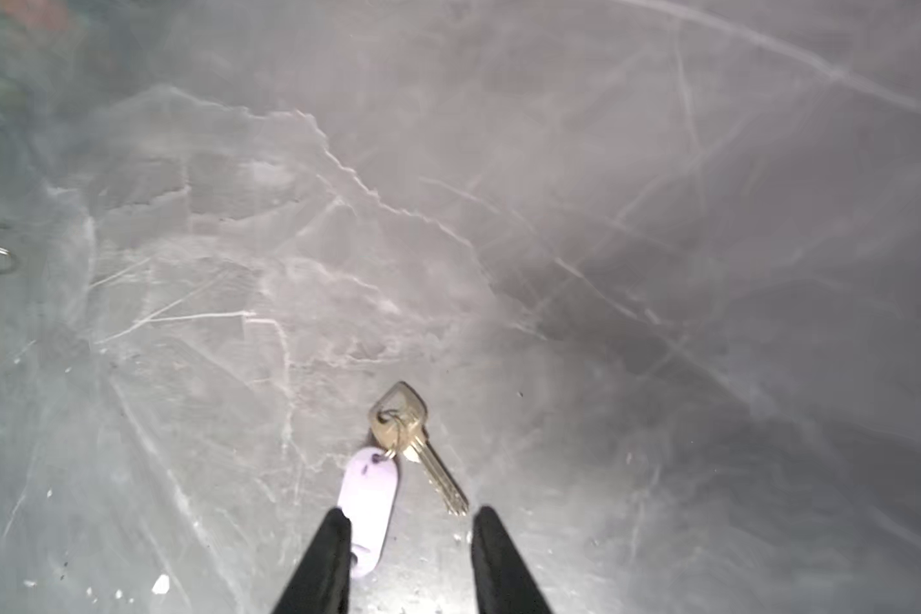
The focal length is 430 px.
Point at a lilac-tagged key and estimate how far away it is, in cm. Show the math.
Pixel: (371, 475)
Opposite edges: (338, 506), (389, 518)
Span in the image = √((389 - 338)² + (518 - 506)²) = 52 px
Actual span ≈ 2.3 cm
Distance from the camera = focal length · actual span / span in the image = 430 · 2.3 / 52 = 19.0 cm
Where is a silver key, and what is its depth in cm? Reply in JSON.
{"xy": [397, 415], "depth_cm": 18.3}
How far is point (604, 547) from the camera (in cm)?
14.3
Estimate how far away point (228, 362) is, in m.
0.231
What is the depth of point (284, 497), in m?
0.202
